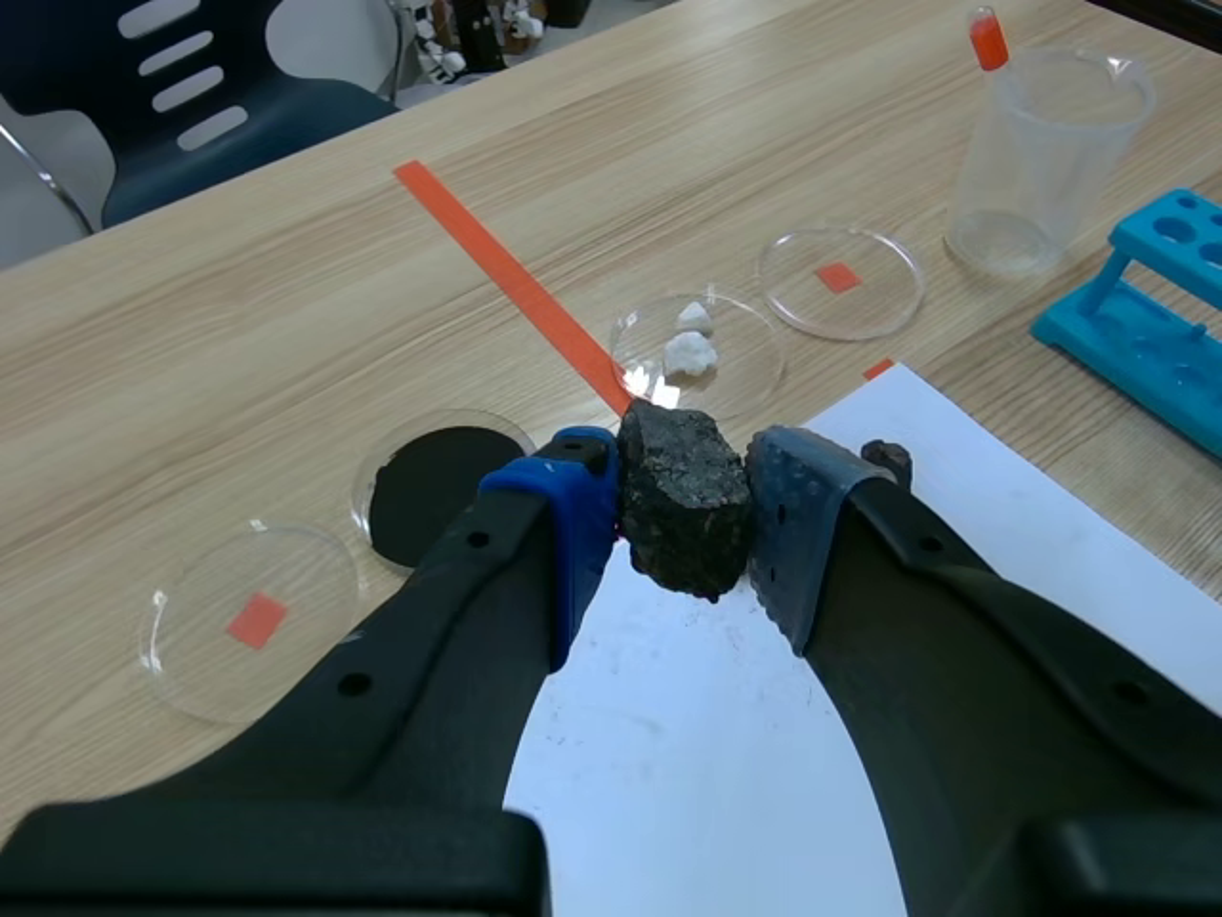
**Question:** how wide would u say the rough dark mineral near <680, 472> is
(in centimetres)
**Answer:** 2.5

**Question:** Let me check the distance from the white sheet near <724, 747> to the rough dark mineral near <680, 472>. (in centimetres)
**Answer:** 17.5

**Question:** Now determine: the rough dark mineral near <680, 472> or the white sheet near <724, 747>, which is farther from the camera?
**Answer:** white sheet

